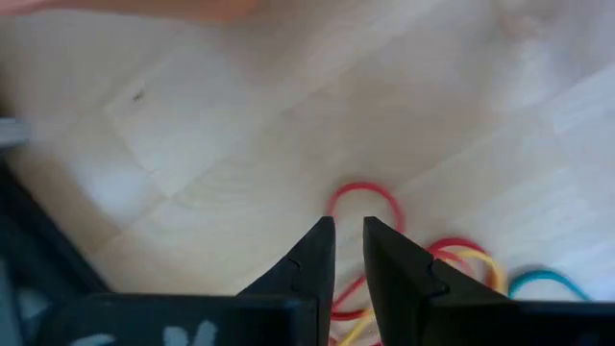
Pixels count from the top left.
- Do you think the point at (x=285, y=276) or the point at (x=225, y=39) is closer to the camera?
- the point at (x=285, y=276)
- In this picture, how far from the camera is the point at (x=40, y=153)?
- 5.4 in
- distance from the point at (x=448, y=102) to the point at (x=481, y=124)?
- 0.6 in
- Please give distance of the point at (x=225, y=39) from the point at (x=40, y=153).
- 3.9 in
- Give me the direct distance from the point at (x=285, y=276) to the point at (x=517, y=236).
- 4.0 in
